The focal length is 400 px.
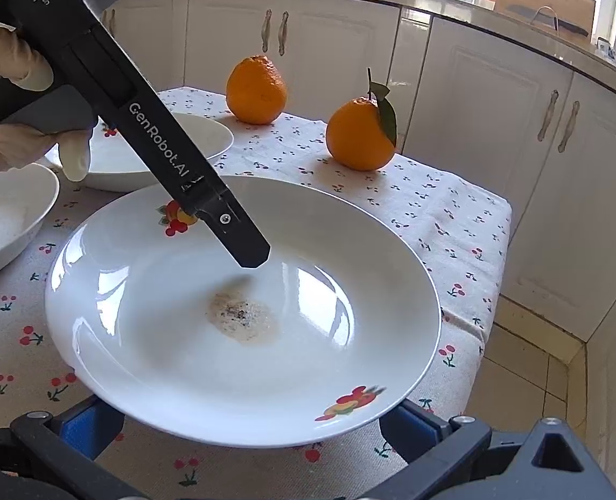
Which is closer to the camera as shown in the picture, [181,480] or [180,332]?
[181,480]

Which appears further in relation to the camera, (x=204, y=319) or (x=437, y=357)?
(x=437, y=357)

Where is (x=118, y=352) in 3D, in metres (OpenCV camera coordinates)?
(-0.073, 0.039, 0.139)

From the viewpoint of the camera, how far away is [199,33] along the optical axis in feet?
4.078

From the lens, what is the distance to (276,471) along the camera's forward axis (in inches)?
5.97

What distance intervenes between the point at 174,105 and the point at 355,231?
466 mm

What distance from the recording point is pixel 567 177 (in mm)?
882

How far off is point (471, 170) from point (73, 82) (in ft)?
3.481

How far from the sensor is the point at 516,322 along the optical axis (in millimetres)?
1121

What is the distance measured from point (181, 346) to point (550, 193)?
1.063 metres

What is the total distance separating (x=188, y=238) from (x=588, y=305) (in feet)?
3.911

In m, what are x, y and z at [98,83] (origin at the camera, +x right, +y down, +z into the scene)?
(-0.075, -0.066, 0.127)

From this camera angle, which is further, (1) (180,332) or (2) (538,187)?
(2) (538,187)

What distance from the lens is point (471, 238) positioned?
37.2 centimetres

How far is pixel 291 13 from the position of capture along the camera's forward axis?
1.066 metres

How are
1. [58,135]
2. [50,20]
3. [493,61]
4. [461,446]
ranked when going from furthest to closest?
[493,61] > [58,135] > [50,20] > [461,446]

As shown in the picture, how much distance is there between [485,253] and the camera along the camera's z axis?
0.356 metres

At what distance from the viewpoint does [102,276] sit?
16.3 cm

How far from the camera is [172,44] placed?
1315 millimetres

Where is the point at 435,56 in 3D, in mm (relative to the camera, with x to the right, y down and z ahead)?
(348, -513, 937)

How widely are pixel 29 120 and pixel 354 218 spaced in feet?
0.559

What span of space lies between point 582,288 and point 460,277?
0.945 metres

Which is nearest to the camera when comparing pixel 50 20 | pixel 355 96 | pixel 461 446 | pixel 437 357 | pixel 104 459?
pixel 461 446
